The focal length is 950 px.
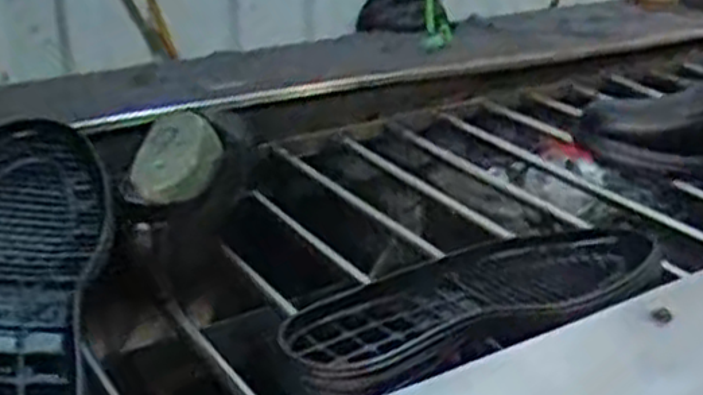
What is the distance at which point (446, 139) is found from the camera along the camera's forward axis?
1.12 metres

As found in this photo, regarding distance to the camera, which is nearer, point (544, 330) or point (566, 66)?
point (544, 330)

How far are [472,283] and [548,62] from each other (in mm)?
642

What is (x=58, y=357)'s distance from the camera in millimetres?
537

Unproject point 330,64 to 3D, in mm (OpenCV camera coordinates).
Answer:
(-25, -168, 1226)

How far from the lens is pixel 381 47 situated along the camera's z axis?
4.153 feet

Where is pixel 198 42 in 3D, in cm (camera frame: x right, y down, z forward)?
(-20.2, -20.6, 131.7)

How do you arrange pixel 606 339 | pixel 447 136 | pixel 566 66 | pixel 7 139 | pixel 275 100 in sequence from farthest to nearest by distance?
pixel 566 66, pixel 447 136, pixel 275 100, pixel 7 139, pixel 606 339

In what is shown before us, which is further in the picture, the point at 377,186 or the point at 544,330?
the point at 377,186

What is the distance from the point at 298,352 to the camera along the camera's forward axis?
552mm

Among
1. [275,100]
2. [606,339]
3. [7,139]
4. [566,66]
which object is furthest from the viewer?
[566,66]

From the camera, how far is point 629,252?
26.64 inches

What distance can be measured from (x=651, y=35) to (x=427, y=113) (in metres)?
0.40

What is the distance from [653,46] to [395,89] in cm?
42.6

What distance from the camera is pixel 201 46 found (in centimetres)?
131.3

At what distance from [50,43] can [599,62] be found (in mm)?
680

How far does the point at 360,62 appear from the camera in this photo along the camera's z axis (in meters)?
1.25

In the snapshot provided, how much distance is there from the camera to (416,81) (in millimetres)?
1107

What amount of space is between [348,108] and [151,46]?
27.6 centimetres

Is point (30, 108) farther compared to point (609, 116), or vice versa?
point (30, 108)

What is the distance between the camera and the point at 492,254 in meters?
0.68

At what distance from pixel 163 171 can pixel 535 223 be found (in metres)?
0.48

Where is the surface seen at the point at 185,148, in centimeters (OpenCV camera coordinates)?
(-12.0, -3.5, 71.0)
